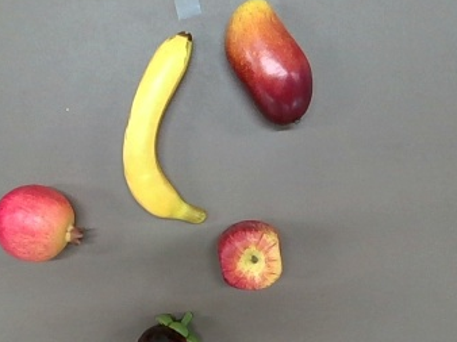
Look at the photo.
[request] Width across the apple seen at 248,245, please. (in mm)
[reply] ~60 millimeters.
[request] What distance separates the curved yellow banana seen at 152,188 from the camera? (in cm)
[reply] ~53.0 centimeters.
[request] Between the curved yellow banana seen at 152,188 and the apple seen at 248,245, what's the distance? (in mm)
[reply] ~112 millimeters.
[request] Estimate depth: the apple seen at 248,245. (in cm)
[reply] ~50.7 centimeters.
